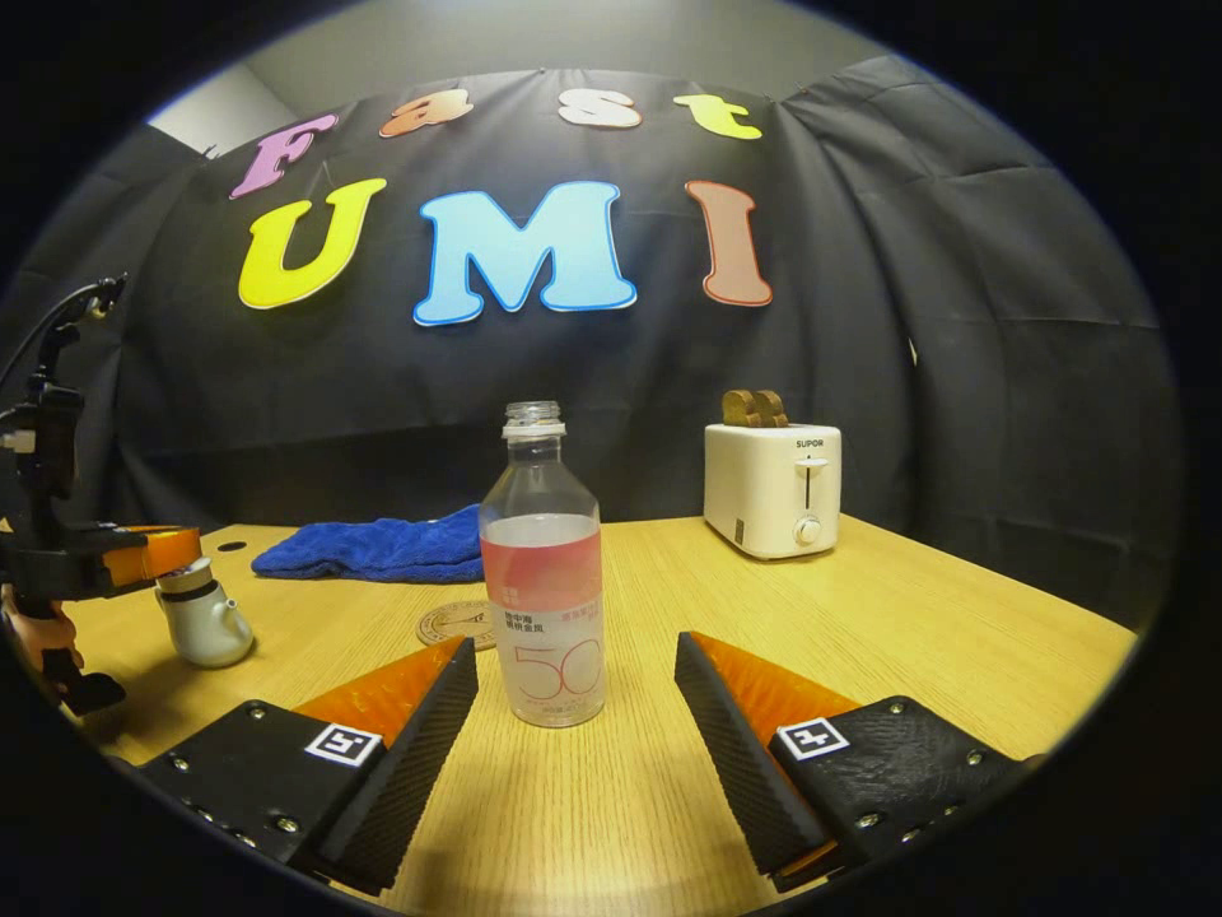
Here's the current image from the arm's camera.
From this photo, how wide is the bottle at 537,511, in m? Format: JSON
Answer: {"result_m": 0.048}
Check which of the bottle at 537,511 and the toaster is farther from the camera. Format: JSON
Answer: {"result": "toaster"}
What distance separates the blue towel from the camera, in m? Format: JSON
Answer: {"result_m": 0.435}
